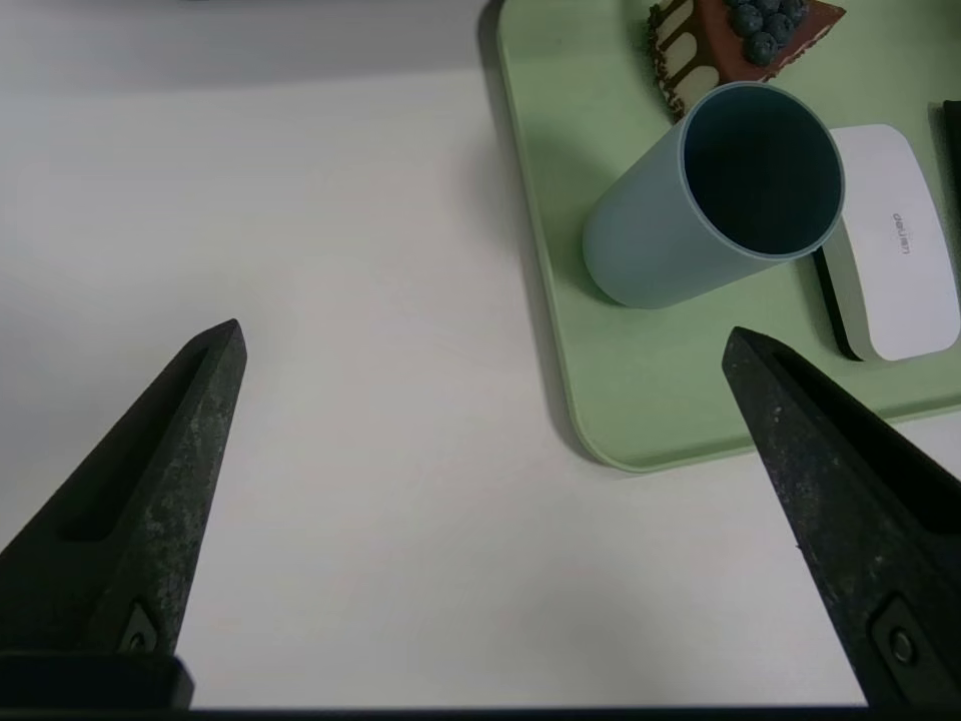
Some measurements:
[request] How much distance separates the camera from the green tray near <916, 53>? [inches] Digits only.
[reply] 16
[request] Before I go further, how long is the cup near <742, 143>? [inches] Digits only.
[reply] 4
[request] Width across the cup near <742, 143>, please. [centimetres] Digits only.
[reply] 7
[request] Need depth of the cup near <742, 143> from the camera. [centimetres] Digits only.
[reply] 28
